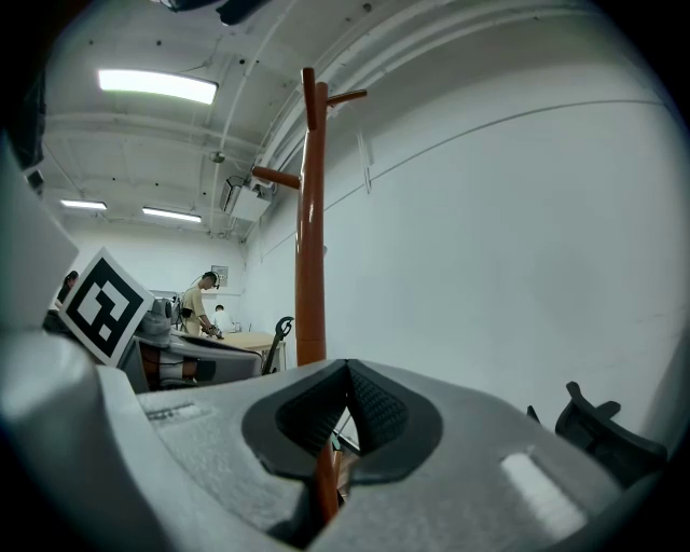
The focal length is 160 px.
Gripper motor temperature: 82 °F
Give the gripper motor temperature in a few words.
82 °F
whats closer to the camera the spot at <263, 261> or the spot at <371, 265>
The spot at <371, 265>.
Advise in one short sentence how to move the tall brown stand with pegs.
Hold it firmly by its upright post and keep it vertical so it doesn't tip over.
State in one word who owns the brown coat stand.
Unknown
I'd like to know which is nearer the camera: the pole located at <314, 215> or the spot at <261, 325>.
The pole located at <314, 215>.
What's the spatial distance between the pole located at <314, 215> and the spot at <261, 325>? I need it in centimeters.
309.7 centimetres.
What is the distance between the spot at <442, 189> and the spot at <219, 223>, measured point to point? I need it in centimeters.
474.3 centimetres.
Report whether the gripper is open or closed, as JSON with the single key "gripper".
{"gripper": "open"}
